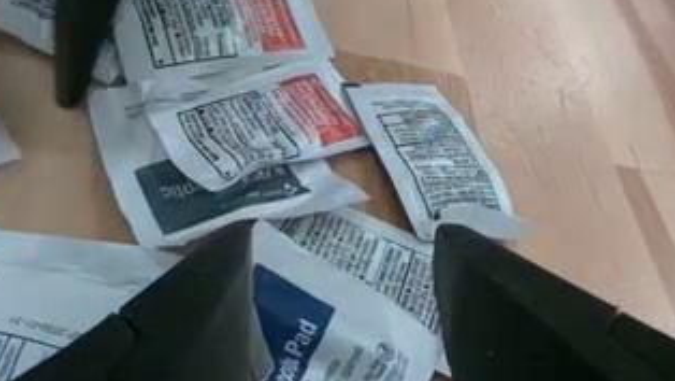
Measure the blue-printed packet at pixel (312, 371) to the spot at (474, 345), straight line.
About 4.8 cm
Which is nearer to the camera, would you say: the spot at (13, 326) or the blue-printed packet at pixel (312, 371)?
The spot at (13, 326)
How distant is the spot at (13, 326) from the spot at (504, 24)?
About 18.5 cm
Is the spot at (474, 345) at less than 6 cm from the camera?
No
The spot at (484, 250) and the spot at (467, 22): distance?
About 15.1 cm
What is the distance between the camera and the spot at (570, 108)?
About 22.1 cm
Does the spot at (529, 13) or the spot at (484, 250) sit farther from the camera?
The spot at (529, 13)
